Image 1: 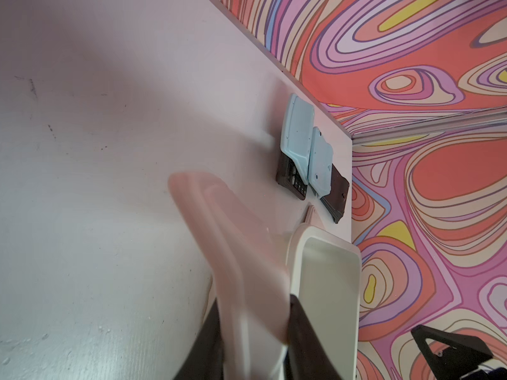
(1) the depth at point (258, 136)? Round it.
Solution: Approximately 0.38 m
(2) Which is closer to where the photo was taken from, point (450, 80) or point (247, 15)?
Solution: Point (247, 15)
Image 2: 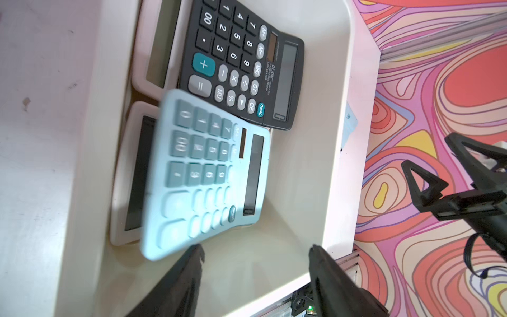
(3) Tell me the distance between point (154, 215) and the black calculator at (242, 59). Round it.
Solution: Approximately 0.17 m
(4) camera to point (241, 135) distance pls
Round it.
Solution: Approximately 0.20 m
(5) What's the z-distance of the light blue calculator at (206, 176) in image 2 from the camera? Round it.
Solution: Approximately 0.15 m
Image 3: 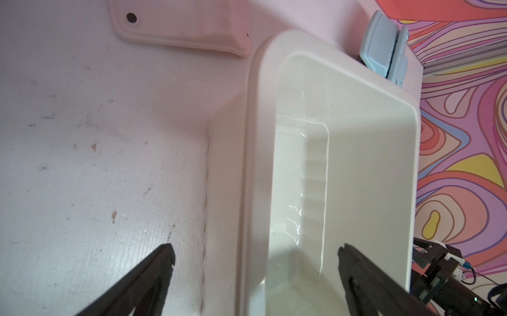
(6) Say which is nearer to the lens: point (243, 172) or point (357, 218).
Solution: Point (243, 172)
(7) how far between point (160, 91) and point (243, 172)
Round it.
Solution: Approximately 0.14 m
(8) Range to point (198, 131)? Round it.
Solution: Approximately 0.21 m
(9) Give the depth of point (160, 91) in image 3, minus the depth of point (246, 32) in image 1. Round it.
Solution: -0.20 m
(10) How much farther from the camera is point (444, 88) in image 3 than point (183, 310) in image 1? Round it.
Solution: 0.35 m
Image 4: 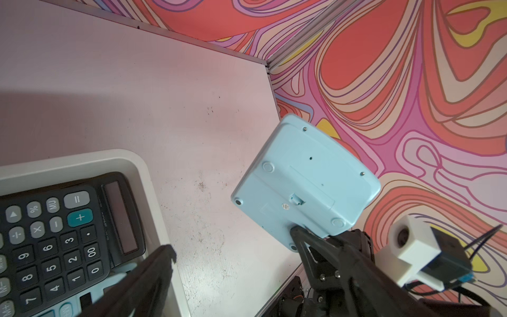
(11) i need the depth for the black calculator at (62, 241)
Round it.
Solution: Approximately 0.21 m
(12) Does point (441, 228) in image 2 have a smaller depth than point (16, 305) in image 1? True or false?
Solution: False
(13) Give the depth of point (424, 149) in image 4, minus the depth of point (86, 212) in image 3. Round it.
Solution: 0.32 m
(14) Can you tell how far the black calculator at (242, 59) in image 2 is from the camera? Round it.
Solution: Approximately 0.20 m
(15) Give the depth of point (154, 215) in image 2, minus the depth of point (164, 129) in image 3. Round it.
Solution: -0.07 m
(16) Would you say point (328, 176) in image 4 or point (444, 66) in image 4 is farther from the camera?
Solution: Point (444, 66) in image 4
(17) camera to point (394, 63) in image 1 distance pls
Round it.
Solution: Approximately 0.47 m
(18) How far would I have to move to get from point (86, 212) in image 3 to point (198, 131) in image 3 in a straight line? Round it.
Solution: Approximately 0.12 m
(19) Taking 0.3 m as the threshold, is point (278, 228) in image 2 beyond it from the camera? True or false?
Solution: False
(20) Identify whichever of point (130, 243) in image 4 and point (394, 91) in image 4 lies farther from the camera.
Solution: Point (394, 91) in image 4
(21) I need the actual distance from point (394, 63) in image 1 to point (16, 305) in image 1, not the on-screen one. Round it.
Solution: Approximately 0.68 m
